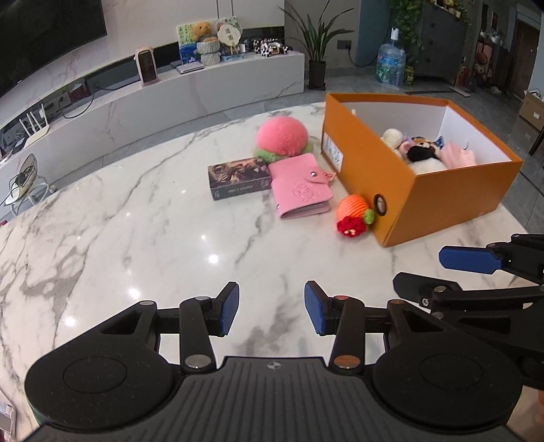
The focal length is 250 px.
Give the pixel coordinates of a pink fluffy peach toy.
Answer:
(282,138)

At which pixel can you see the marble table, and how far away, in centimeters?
(136,221), 34.1 centimeters

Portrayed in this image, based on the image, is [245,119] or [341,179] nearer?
[341,179]

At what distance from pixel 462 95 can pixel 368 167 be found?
315.2cm

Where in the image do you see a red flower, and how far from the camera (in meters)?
(354,221), 0.294 meters

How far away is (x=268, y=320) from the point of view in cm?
25.0

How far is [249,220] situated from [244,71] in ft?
4.55

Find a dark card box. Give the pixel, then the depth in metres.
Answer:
(240,179), 0.355 metres

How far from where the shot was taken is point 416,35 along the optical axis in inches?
62.38

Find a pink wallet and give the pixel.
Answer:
[301,185]

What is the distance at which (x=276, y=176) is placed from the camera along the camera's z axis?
366 mm

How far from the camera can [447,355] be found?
51 millimetres

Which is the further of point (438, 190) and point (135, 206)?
point (135, 206)

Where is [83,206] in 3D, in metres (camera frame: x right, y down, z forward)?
(-0.351, -0.038, 0.371)

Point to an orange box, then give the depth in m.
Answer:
[442, 201], 0.257 m

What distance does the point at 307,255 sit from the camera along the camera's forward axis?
30.0cm

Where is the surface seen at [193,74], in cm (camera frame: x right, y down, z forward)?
(-45.5, -87.4, 120.6)

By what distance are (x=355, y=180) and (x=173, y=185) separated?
28.3 centimetres

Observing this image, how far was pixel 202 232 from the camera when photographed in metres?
0.33

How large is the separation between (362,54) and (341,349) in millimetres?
2615

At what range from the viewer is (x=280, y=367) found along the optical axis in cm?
5.7

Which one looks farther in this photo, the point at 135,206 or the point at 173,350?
the point at 135,206

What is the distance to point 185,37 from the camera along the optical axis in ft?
3.88
